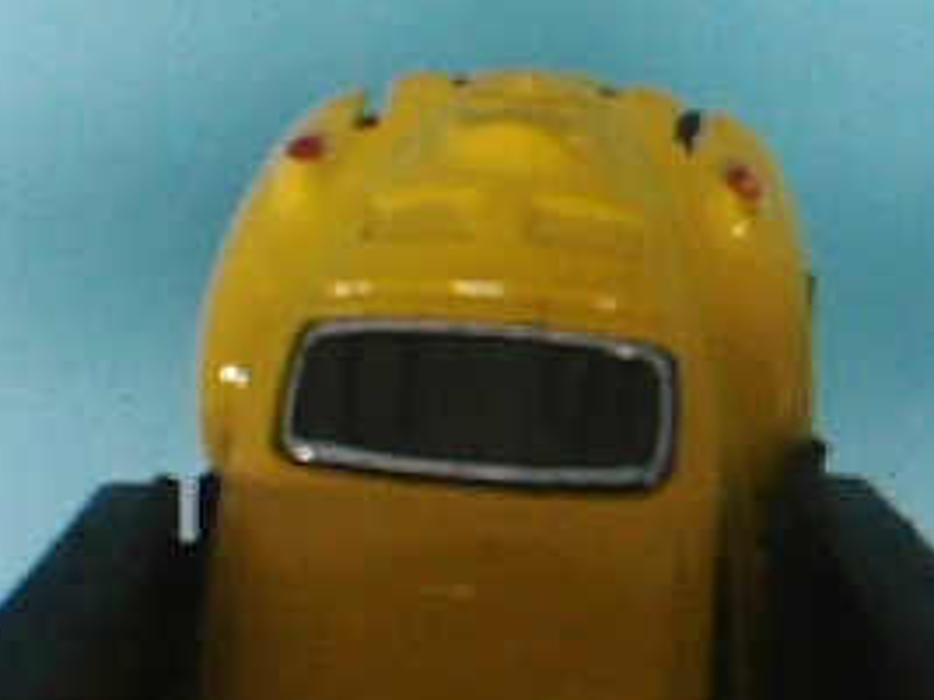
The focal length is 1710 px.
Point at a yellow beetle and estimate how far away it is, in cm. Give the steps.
Position in the image: (512, 320)
Edges: (211, 589), (752, 607)
Size in the image = √((752 − 211)² + (607 − 589)²) = 541 px
Physical size ≈ 3.7 cm
Depth = focal length × physical size / size in the image = 1710 × 3.7 / 541 = 11.7 cm
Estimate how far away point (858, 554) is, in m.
0.105
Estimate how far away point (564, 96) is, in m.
0.128
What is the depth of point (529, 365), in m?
0.111
